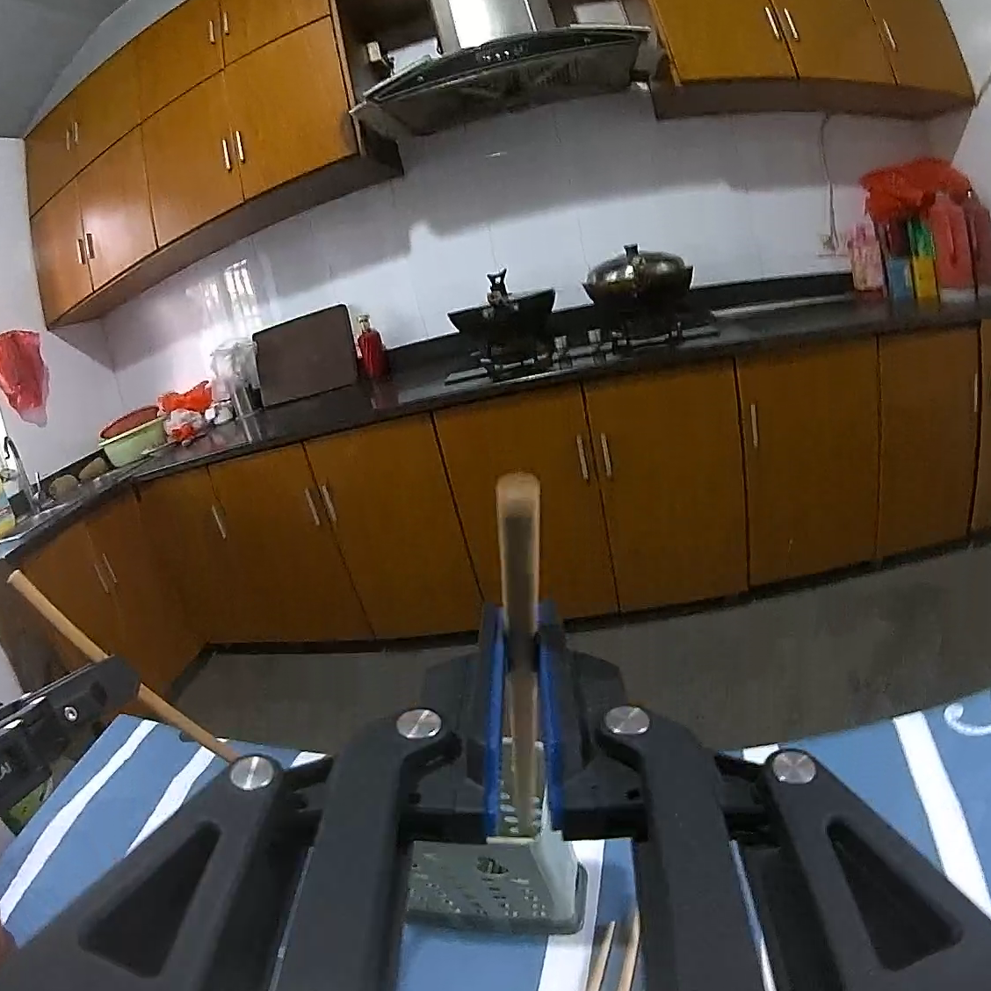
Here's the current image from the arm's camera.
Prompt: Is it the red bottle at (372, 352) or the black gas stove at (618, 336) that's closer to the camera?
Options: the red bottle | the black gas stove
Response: the black gas stove

